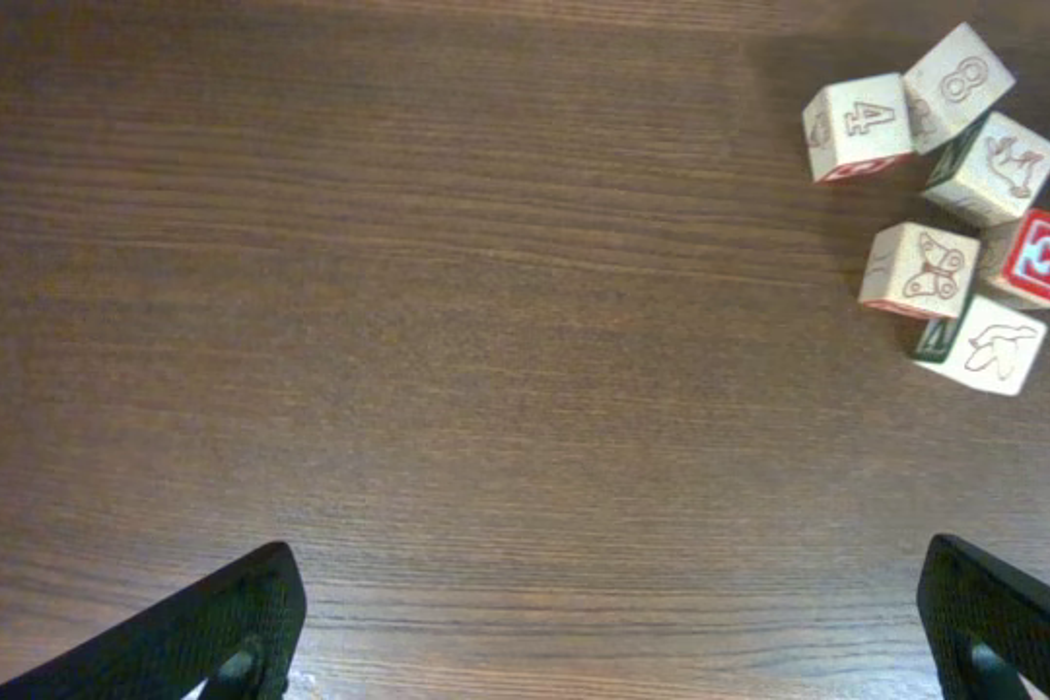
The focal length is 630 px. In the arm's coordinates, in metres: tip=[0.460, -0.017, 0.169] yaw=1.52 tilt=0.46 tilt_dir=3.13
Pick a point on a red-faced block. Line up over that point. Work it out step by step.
Red-faced block: pixel (1039, 251)
Going straight down, the gripper lands at: (622, 430)
Gap right in the image ≈ 0.157 m
Gap up in the image ≈ 0.073 m
Image right, in the arm's axes = (cos(yaw), sin(yaw)) = (cos(1.52), sin(1.52)) = (0.051, 0.999)
Image up, in the arm's axes = (-sin(yaw), cos(yaw)) = (-0.999, 0.051)
Move = gap right × image right + gap up × image up = 0.157 × (0.051, 0.999) + 0.073 × (-0.999, 0.051) = (-0.065, 0.161) m
Goal = tip + move = (0.460, -0.017) + (-0.065, 0.161) = (0.395, 0.144) m
Length of the move = √((-0.065)² + 0.161²) = 0.174 m
Lined up before moving (within 0.02 m)? 0.174 ≥ 0.02, so no
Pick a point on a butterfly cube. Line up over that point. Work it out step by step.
Butterfly cube: pixel (922, 259)
Going straight down, the gripper lands at: (622, 430)
Gap right in the image ≈ 0.114 m
Gap up in the image ≈ 0.070 m
Image right, in the arm's axes = (cos(yaw), sin(yaw)) = (cos(1.52), sin(1.52)) = (0.051, 0.999)
Image up, in the arm's axes = (-sin(yaw), cos(yaw)) = (-0.999, 0.051)
Move = gap right × image right + gap up × image up = 0.114 × (0.051, 0.999) + 0.070 × (-0.999, 0.051) = (-0.064, 0.117) m
Goal = tip + move = (0.460, -0.017) + (-0.064, 0.117) = (0.396, 0.100) m
Length of the move = √((-0.064)² + 0.117²) = 0.133 m
Lined up before moving (within 0.02 m)? 0.133 ≥ 0.02, so no
